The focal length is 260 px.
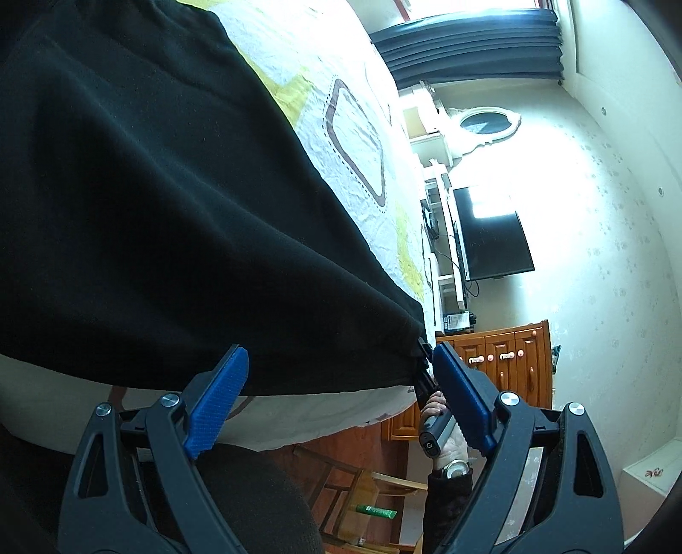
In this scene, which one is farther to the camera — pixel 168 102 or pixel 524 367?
pixel 524 367

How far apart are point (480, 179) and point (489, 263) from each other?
1020 millimetres

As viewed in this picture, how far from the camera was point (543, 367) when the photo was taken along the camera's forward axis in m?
1.105

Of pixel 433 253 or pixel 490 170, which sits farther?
pixel 490 170

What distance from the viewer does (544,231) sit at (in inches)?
66.32

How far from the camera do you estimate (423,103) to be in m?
2.217

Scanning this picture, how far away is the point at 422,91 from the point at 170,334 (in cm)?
318.8

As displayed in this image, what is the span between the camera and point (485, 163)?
2.148m

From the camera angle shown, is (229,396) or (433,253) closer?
(229,396)

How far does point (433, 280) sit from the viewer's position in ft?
5.208

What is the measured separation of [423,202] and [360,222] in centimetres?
178.9

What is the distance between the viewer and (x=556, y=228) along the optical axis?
163.8 centimetres

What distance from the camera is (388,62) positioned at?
219.4 cm

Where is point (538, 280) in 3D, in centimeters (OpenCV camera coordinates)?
(152.5, 3.2, 162.2)

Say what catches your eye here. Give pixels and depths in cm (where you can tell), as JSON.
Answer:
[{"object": "bed", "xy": [341, 141], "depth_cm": 33.5}, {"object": "wall", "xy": [597, 179]}, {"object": "black pants", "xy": [149, 205]}]

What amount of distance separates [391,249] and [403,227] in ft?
0.464

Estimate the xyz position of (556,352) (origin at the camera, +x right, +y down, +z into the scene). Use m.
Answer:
(1.486, 0.521, 1.302)

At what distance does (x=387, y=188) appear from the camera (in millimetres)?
507
